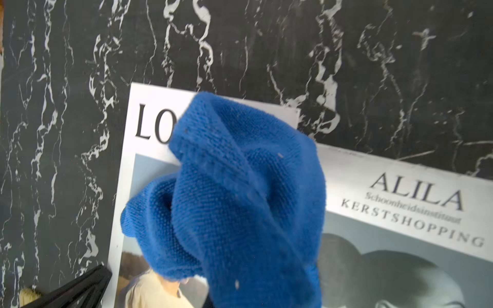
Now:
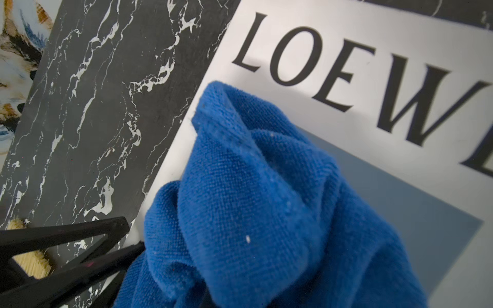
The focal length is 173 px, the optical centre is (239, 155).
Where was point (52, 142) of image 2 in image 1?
[33, 218]
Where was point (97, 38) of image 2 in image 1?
[43, 125]
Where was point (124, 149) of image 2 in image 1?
[93, 204]
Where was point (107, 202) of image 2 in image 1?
[93, 247]
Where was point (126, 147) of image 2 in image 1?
[94, 203]
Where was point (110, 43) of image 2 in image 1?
[54, 128]
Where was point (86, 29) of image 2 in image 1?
[31, 120]
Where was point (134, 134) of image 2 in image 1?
[96, 191]
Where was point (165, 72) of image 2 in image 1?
[104, 140]
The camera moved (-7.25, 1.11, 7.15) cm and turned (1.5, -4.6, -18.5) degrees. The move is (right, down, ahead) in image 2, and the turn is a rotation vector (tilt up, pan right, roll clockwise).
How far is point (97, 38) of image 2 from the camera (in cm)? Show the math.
Match in image 1: (43, 125)
Lens distortion: small, but non-square pixels can throw off triangulation
Depth by eye ≈ 21.0 cm
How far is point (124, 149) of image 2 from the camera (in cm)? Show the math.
Match in image 1: (93, 204)
Lens distortion: small
Without the rotation = (93, 204) rotated by (-1.5, 4.6, 18.5) degrees = (107, 162)
Parallax in x = 107 - 124 = -17 px
Pixels from centre = 107 - 239 = -132 px
Depth = (focal length · move right - pixels from centre · move ahead) / parallax = (173 · (-7.25) - (-132) · 7.15) / (-17) = (-1254.25 - (-943.8)) / (-17) = -310.45 / (-17) = 18.3 cm
